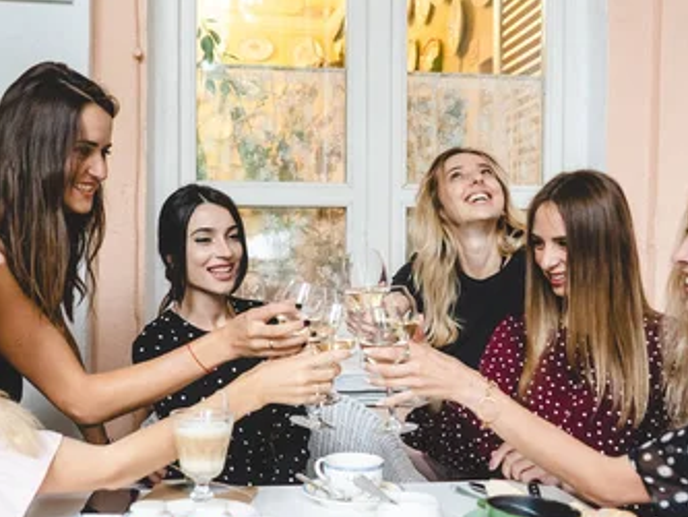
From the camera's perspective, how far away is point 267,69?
3008mm

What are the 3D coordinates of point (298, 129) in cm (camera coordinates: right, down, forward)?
(-16, -45, 304)

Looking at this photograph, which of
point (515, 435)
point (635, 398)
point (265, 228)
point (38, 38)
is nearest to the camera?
point (515, 435)

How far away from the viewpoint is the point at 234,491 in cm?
153

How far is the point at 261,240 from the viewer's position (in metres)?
3.01

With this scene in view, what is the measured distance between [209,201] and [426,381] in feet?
3.75

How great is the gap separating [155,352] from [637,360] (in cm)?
124

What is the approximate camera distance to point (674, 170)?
10.2 feet

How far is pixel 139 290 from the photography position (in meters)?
2.62

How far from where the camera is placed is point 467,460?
2261mm

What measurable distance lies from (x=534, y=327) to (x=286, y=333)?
77cm

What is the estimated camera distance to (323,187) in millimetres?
3046

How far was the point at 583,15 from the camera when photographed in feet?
10.6

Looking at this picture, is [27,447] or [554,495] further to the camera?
[554,495]

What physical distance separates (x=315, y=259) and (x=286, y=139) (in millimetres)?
426

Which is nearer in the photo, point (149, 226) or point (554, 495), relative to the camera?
point (554, 495)

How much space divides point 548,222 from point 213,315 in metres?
0.96

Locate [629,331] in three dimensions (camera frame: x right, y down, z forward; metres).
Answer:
(0.65, 0.17, 2.02)

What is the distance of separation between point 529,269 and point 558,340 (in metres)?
0.20

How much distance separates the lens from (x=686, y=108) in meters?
3.14

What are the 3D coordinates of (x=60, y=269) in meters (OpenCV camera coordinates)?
(-0.61, 0.02, 1.84)

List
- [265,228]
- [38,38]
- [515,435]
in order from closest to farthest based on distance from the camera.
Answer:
1. [515,435]
2. [38,38]
3. [265,228]

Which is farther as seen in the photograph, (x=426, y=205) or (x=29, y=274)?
(x=426, y=205)
